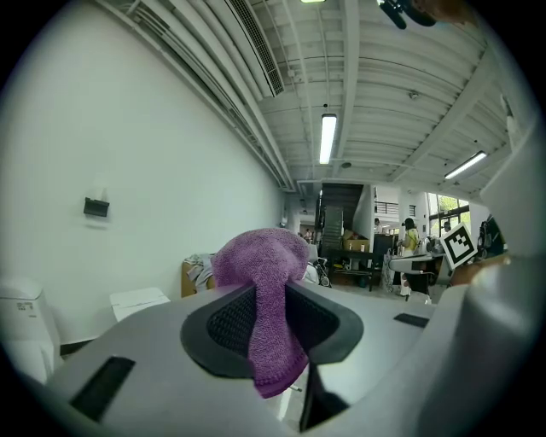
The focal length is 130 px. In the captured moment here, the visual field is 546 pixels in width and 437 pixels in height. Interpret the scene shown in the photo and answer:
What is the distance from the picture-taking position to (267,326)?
0.090 m

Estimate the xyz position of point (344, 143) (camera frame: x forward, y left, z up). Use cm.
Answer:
(181.6, -128.0, 130.2)

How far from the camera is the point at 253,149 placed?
204.7 cm

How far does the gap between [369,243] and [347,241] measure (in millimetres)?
605

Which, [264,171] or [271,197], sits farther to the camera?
[271,197]

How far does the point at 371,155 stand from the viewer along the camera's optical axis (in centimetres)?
209.7

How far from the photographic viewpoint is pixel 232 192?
1796 millimetres

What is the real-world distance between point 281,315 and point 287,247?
6.1 centimetres

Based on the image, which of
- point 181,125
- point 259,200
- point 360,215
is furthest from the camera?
point 360,215

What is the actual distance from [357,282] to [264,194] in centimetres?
302.3

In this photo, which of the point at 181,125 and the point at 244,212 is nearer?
the point at 181,125

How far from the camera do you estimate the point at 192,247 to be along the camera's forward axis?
1219mm

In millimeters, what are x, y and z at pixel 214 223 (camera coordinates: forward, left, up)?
(1508, 655, -30)

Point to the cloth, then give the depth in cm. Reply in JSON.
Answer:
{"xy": [265, 282], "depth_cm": 10.0}

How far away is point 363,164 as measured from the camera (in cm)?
247.4

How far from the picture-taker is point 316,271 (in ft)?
5.732

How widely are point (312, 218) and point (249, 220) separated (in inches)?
111.85

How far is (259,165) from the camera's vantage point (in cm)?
253.8
